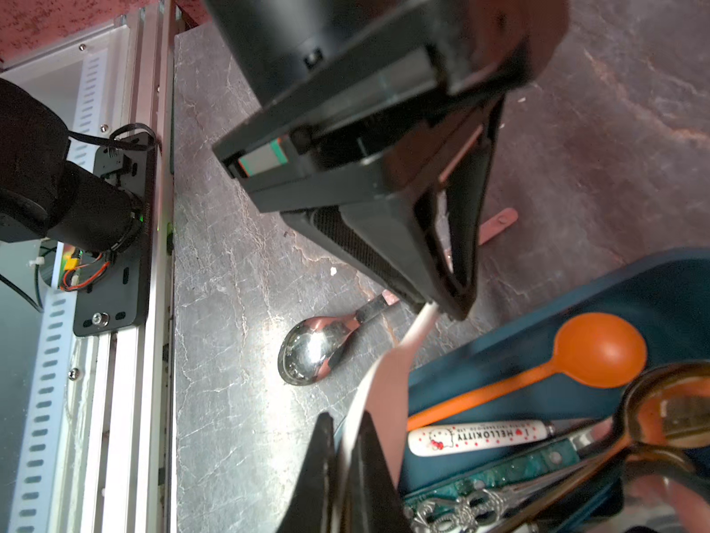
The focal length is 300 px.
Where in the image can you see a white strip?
(383, 383)

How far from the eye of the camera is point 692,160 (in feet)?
0.734

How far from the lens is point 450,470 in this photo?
0.193m

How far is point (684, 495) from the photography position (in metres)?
0.160

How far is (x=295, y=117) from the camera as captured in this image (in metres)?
0.066

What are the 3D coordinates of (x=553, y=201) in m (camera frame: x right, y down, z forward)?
(0.150, -0.046, 0.232)

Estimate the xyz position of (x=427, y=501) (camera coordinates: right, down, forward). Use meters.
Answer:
(0.043, 0.131, 0.184)

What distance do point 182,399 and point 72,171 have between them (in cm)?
19.2

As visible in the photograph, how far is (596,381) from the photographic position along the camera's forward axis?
0.616 feet

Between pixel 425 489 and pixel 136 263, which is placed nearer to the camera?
pixel 425 489

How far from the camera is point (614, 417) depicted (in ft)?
0.602

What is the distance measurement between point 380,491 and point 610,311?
20.9cm

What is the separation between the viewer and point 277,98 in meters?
0.067

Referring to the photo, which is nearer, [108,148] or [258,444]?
[258,444]

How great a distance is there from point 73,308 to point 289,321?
0.224 meters

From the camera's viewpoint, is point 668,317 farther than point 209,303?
No

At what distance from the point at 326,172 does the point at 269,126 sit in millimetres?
19

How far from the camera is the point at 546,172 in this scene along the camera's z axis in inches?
9.41
